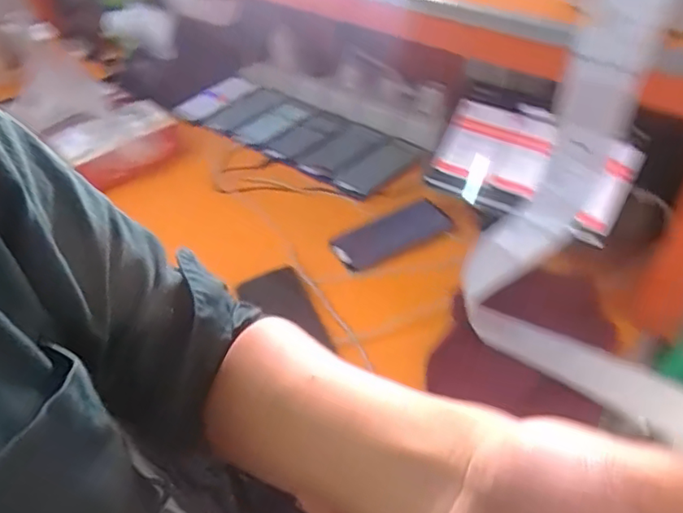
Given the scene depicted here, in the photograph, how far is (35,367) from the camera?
0.730 feet

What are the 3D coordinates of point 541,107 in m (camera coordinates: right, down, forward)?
(0.260, -0.194, 0.741)

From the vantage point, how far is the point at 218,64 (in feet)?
3.663

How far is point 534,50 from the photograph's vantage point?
1.781ft

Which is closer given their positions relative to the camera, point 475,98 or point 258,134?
point 475,98

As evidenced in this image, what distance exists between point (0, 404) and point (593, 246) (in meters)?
0.653

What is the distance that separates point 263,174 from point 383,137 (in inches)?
8.71

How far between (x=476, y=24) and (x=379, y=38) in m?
0.318

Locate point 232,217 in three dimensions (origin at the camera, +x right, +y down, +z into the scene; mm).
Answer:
(-162, -57, 843)

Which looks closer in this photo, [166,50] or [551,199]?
[551,199]

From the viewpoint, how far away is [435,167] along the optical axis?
802mm

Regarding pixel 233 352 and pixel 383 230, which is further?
pixel 383 230

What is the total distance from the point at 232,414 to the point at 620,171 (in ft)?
1.836

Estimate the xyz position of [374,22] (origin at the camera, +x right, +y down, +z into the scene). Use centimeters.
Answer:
(3.8, -27.1, 65.9)

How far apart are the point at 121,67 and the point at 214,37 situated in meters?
0.229

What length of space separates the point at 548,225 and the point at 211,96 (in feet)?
2.405

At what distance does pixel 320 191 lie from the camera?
0.879 m

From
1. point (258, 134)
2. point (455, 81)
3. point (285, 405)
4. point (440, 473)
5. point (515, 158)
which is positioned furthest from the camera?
point (258, 134)

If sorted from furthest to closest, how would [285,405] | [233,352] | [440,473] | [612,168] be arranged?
[612,168]
[233,352]
[285,405]
[440,473]

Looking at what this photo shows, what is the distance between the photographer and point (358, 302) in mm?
715

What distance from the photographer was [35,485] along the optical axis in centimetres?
20.5

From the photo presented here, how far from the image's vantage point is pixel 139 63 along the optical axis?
3.779 feet

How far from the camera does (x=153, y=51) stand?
3.512 ft
